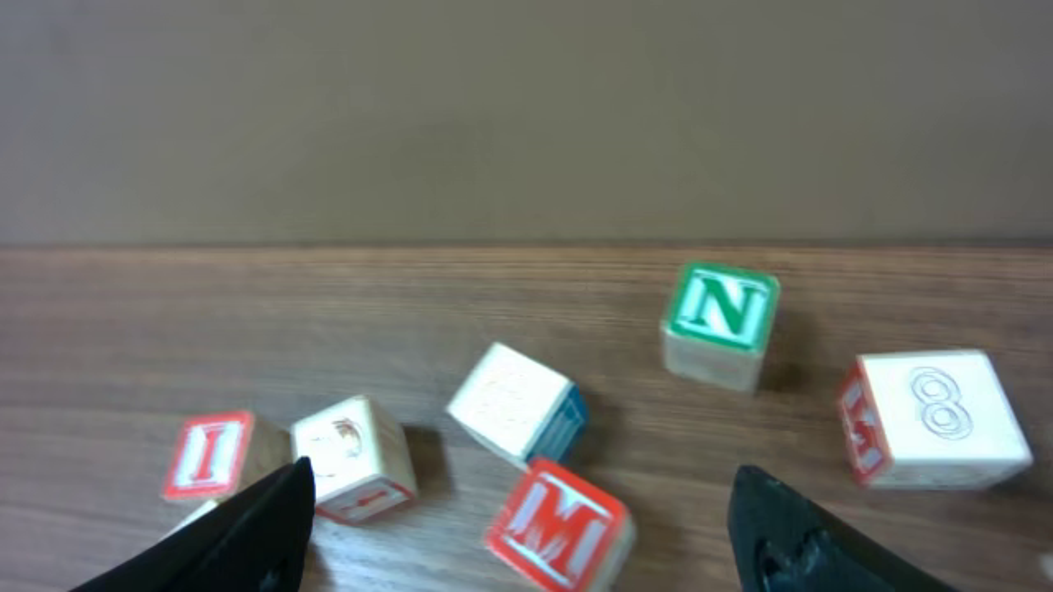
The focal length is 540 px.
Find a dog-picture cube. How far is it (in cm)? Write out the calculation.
Pixel: (349, 436)
Edge pixels: (336, 405), (375, 513)
Size in the image = √((375 - 336)² + (513 - 405)²) = 115 px
Real size ≈ 4.0 cm
Distance from the camera = focal length × real size / size in the image = 540 × 4.0 / 115 = 18.8 cm
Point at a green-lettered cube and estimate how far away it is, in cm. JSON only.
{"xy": [718, 319], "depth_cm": 16.7}
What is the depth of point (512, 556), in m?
0.145
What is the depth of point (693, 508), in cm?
16.8
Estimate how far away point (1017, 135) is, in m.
0.157
